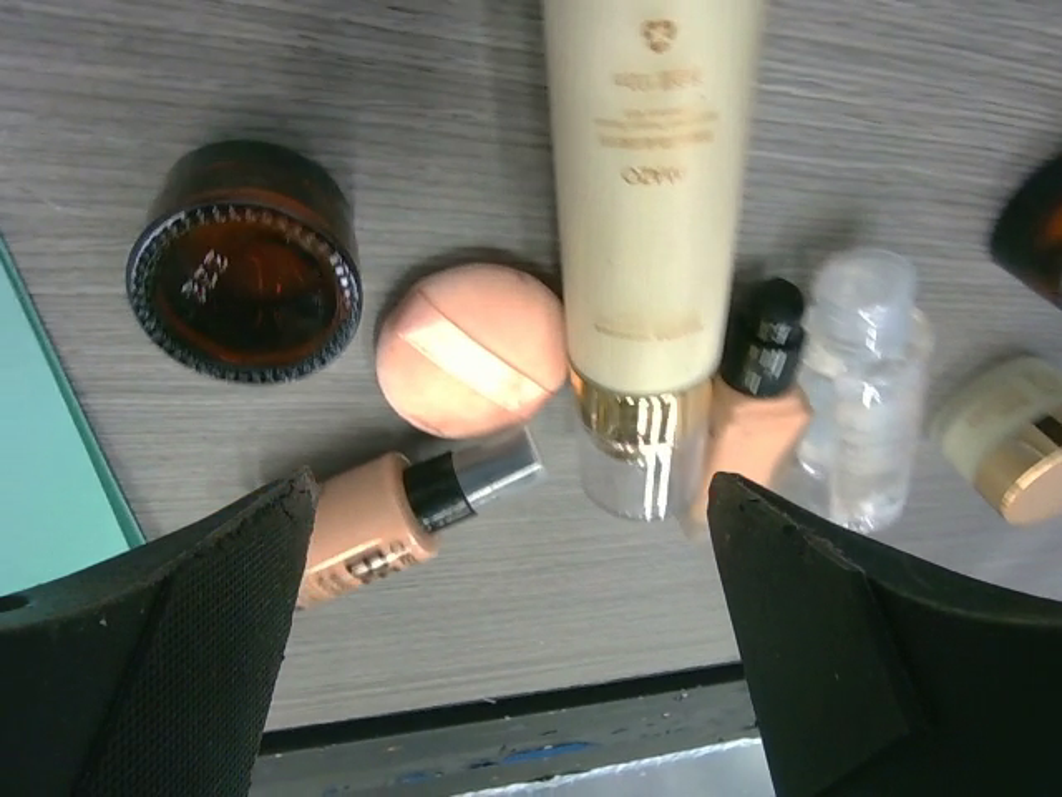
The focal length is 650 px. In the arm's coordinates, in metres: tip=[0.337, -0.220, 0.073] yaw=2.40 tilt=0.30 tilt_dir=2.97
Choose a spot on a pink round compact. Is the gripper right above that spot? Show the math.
Pink round compact: pixel (470, 349)
Going straight down, the gripper lands at: (475, 358)
Offset right in the picture: about -0.001 m
Offset up in the picture: about 0.003 m
Picture right, in the arm's axes = (cos(yaw), sin(yaw)) = (cos(2.40), sin(2.40)) = (-0.737, 0.675)
Picture up, in the arm's axes = (-sin(yaw), cos(yaw)) = (-0.675, -0.737)
Move = offset right * picture right + offset up * picture up = -0.001 * (-0.737, 0.675) + 0.003 * (-0.675, -0.737) = (-0.001, -0.003) m
Goal = tip + move = (0.337, -0.220) + (-0.001, -0.003) = (0.336, -0.223) m
Length of the move = sqrt((-0.001)^2 + (-0.003)^2) = 0.003 m
Lined up (within 0.02 m)? 0.003 < 0.02, so yes
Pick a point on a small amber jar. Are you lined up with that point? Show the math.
Small amber jar: pixel (241, 273)
Going straight down, the gripper lands at: (475, 358)
Offset right in the picture: about -0.050 m
Offset up in the picture: about 0.044 m
Picture right, in the arm's axes = (cos(yaw), sin(yaw)) = (cos(2.40), sin(2.40)) = (-0.737, 0.675)
Picture up, in the arm's axes = (-sin(yaw), cos(yaw)) = (-0.675, -0.737)
Move = offset right * picture right + offset up * picture up = -0.050 * (-0.737, 0.675) + 0.044 * (-0.675, -0.737) = (0.007, -0.066) m
Goal = tip + move = (0.337, -0.220) + (0.007, -0.066) = (0.344, -0.286) m
Length of the move = sqrt(0.007^2 + (-0.066)^2) = 0.066 m
Lined up (within 0.02 m)? 0.066 >= 0.02, so no
